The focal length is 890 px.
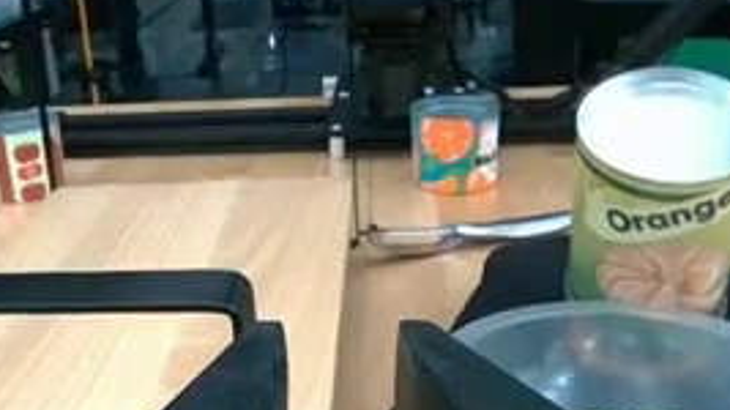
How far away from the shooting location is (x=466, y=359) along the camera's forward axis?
0.315 ft

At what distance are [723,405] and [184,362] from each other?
0.700 feet

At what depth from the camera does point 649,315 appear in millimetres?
372

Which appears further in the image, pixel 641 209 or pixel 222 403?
pixel 641 209

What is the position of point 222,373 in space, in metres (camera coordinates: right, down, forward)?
(-0.014, 0.017, 0.088)

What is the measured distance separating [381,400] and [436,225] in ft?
0.703

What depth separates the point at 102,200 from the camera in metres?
0.556

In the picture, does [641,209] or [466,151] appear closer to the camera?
[641,209]

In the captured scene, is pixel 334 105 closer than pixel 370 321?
No

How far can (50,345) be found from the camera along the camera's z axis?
15.16 inches

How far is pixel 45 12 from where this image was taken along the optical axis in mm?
2223

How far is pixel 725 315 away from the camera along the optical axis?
1.448ft

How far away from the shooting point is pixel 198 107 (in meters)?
0.837

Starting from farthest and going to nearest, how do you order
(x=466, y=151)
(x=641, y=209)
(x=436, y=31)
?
(x=436, y=31) → (x=466, y=151) → (x=641, y=209)

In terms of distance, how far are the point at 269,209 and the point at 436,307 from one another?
11.3cm

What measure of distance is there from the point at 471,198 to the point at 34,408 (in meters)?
0.387

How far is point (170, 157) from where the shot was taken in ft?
2.524

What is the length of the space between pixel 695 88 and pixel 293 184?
0.880ft

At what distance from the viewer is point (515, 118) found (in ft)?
2.566

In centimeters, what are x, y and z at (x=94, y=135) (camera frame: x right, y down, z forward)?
(-24.9, -6.4, 78.9)

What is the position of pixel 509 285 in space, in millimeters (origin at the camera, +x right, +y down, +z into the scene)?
(73, 42, 475)

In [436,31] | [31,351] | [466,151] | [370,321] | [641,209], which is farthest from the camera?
[436,31]

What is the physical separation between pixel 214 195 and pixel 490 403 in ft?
1.576
